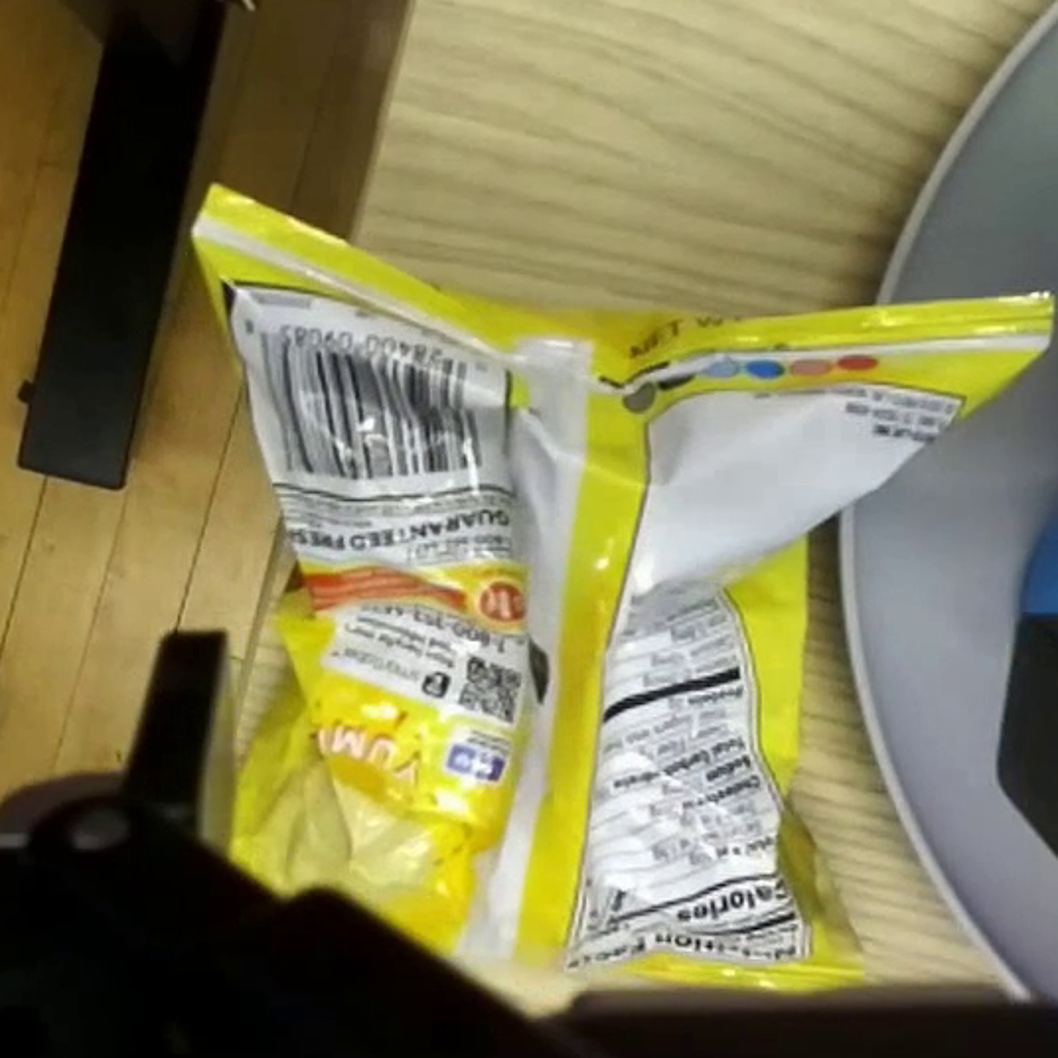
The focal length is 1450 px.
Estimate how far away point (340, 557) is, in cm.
22.8
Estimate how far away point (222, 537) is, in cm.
102.7
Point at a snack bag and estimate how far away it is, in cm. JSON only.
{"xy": [559, 476], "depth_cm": 21.1}
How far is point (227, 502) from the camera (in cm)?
102.5
